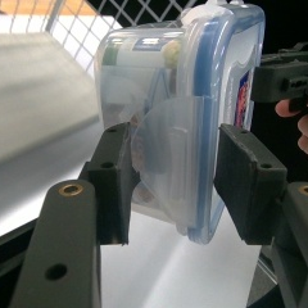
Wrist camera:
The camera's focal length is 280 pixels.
Question: For this image, determine the depth of the container seen at (173, 121). Reply in plain English.
Answer: That's 110 mm.

Question: closer one? point (305, 91) / point (123, 80)
Reply in plain English.
Answer: Point (123, 80) is closer.

Question: Guess how far point (24, 247) is from the lens. Reply in plain English.
Answer: Close to 72 mm.

Question: How far are the container seen at (173, 121) and point (123, 80) from each other? Reply in plain English.
Answer: About 31 mm apart.

Question: Estimate how far from the lens point (261, 76) is. Reply in plain English.
Answer: Estimated at 176 mm.

Question: camera to point (195, 81) distance pls
Reply in plain English.
Answer: 100 mm from the camera.

Question: i need the depth for point (236, 93)
Reply in plain English.
Answer: About 150 mm from the camera.

Question: What's the range from the camera to point (193, 219)? Reply in plain English.
Answer: 126 mm.

